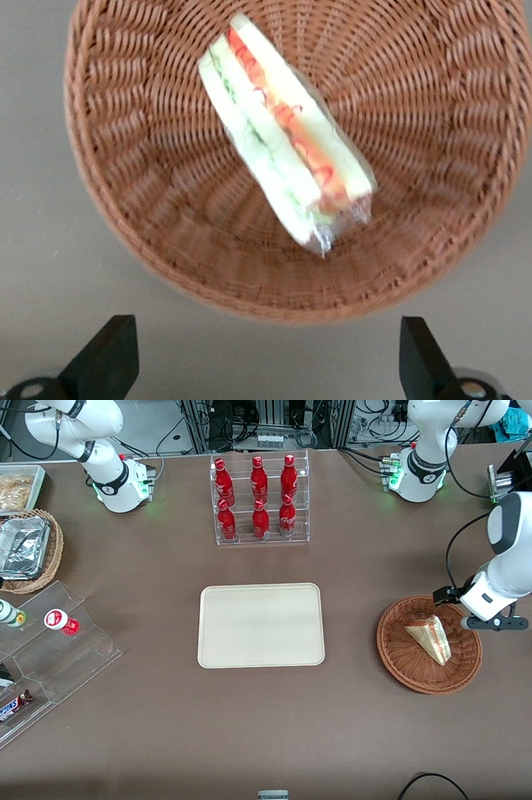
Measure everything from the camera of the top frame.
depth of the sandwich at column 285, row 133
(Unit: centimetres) 23.8 centimetres
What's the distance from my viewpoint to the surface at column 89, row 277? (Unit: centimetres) 38.6 centimetres
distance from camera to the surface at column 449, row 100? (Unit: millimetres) 303 millimetres
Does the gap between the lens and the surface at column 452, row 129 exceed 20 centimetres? yes
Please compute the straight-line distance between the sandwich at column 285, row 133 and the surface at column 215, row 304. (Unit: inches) 5.7 inches
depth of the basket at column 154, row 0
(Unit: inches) 11.4 inches
